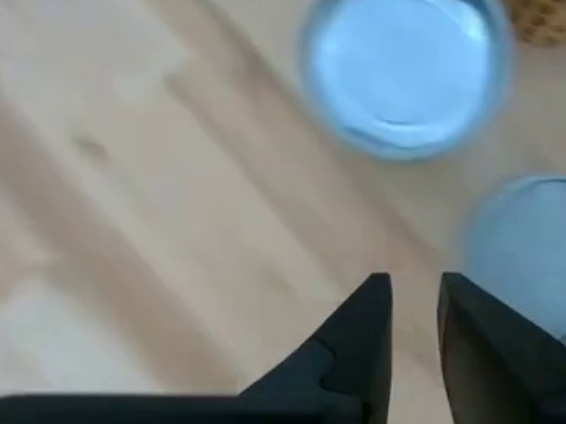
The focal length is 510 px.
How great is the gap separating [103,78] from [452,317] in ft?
0.812

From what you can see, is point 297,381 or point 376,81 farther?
point 376,81

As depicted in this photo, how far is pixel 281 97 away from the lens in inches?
10.31

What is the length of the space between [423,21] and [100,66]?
0.628 ft

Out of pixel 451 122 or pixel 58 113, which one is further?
pixel 58 113

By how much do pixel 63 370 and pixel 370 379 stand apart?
0.272m

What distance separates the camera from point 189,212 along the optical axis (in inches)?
10.83

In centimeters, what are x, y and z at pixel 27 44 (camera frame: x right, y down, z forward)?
(-13.2, -8.8, 29.1)

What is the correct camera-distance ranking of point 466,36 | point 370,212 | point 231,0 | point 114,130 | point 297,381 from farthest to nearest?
point 114,130 > point 370,212 > point 231,0 > point 466,36 > point 297,381

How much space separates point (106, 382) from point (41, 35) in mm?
187

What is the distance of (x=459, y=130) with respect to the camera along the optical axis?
0.486 feet

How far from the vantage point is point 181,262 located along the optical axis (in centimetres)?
27.7

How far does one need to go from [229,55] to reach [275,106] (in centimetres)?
3.5

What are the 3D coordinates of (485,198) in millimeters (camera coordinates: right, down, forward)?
(83, -5, 197)

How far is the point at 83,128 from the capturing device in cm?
28.6

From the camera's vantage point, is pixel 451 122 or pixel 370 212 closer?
pixel 451 122

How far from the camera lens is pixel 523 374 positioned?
2.34 inches

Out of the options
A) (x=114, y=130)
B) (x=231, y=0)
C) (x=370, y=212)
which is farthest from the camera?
(x=114, y=130)

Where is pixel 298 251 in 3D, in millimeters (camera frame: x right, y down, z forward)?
(9, 20, 263)

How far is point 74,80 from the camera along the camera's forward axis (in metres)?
0.286

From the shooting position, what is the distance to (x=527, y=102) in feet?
0.630

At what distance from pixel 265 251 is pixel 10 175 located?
0.472 ft

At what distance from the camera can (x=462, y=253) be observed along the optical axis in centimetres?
20.0
